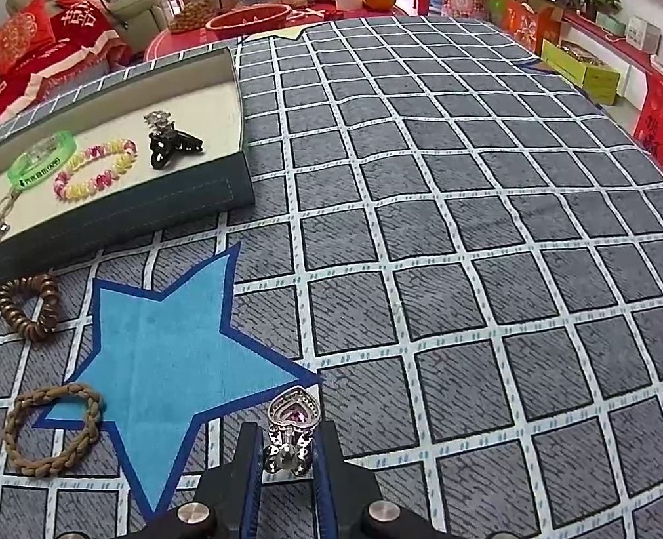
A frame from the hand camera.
[INFO] farther from lens, pixel [422, 0] or pixel [326, 473]: pixel [422, 0]
[INFO] farther from lens, pixel [130, 145] or pixel [16, 65]: pixel [16, 65]
[INFO] farther from lens, pixel [153, 426] or pixel [319, 275]: pixel [319, 275]
[INFO] measured depth of pixel [465, 313]: 16.6 cm
[INFO] measured distance pixel [130, 145] to pixel [16, 65]: 209.8 cm
